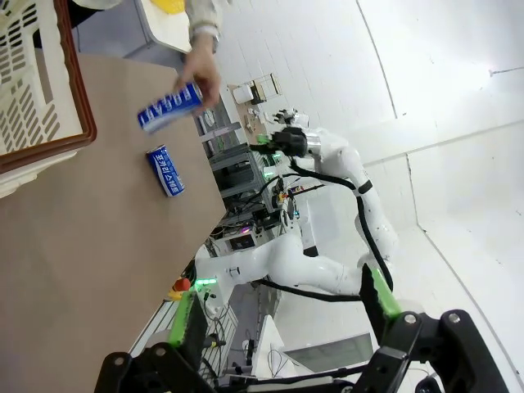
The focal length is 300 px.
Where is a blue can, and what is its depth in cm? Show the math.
Position in the image: (162, 165)
Edges: (157, 175), (175, 167)
Span in pixels = sqrt((175 - 157)^2 + (175 - 167)^2) = 20 px
Real span: about 5.1 cm
Distance = focal length * real span / span in pixels = 300 * 5.1 / 20 = 76.5 cm
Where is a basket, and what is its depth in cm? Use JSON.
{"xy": [46, 116], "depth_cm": 27.3}
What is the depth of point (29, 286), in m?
0.319
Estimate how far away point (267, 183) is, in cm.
260.0
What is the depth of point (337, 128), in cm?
414.1
